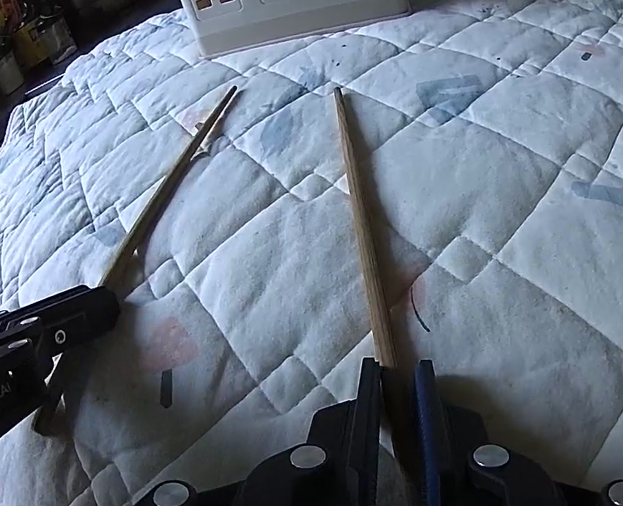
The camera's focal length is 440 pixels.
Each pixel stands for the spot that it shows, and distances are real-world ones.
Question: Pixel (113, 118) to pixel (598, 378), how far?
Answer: About 37.4 centimetres.

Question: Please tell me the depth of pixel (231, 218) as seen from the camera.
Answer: About 20.0 centimetres.

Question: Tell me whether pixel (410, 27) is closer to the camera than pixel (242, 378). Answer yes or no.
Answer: No.

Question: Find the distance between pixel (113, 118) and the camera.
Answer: About 33.6 centimetres.

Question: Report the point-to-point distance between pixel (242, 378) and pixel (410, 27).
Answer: About 28.7 centimetres.

